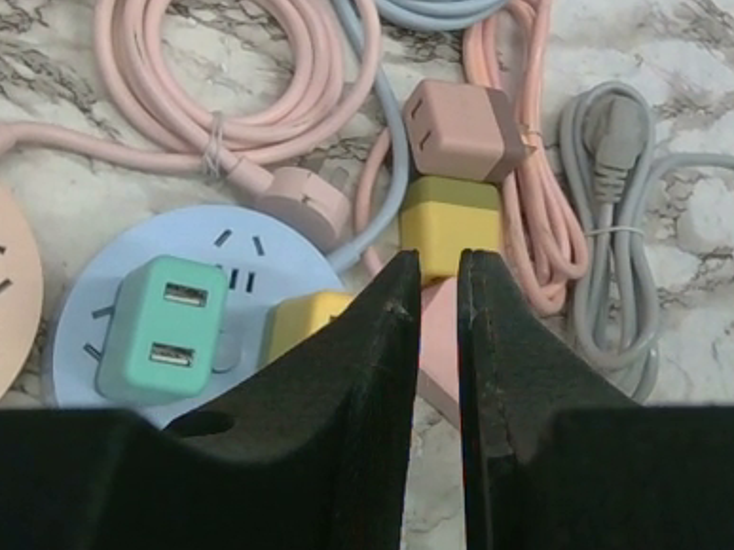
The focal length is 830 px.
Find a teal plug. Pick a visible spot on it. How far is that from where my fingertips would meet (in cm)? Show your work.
Where the fingertips would meet: at (441, 268), depth: about 14.9 cm
Teal plug: at (164, 327), depth: about 24.0 cm
Ahead = object depth - fingertip depth = 24.0 - 14.9 = 9.1 cm
Right of the fingertips: about -8.6 cm
Down from the fingertips: about 2.9 cm
Distance = sqrt(ahead^2 + right^2 + down^2) = sqrt(9.1^2 + (-8.6)^2 + 2.9^2) = 12.9 cm
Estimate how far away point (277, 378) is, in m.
0.088
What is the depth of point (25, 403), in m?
0.276
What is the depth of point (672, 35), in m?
0.526
